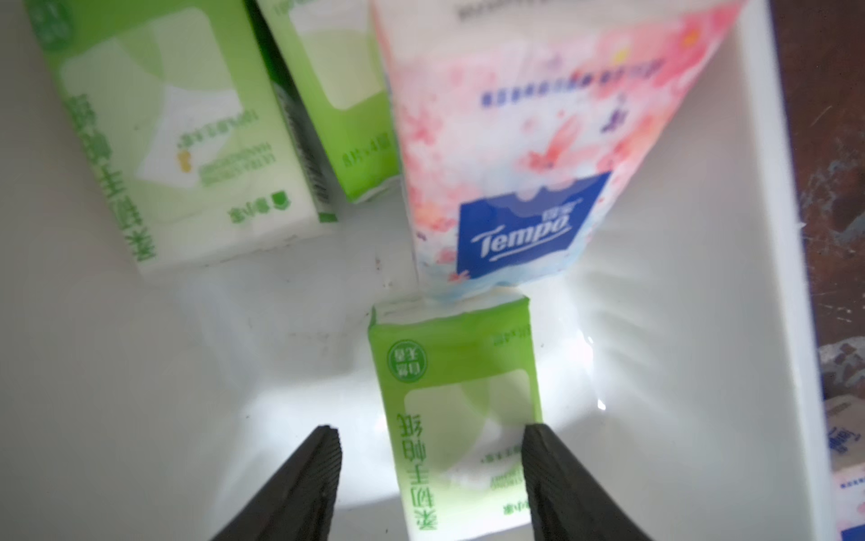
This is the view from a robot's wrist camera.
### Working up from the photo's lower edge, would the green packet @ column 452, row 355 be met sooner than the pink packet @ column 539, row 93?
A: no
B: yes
B

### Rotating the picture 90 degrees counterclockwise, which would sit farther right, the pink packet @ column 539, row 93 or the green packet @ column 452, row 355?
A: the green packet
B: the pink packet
A

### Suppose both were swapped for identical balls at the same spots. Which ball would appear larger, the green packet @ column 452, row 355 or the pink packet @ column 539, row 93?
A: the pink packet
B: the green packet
A

